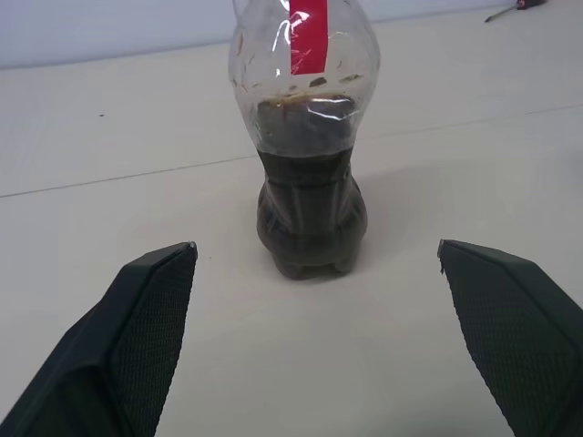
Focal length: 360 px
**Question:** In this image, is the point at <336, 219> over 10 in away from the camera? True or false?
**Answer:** False.

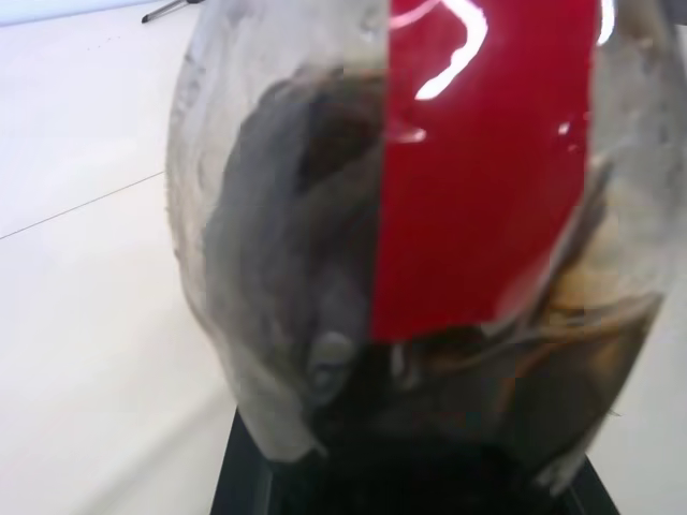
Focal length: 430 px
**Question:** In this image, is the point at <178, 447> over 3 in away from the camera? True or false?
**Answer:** True.

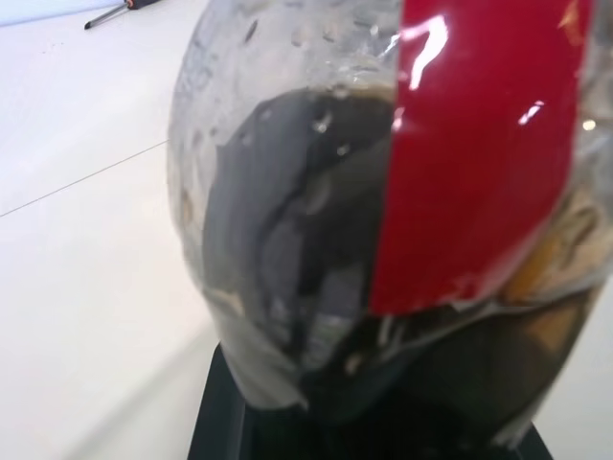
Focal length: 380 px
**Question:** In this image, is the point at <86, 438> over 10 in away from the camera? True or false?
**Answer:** False.

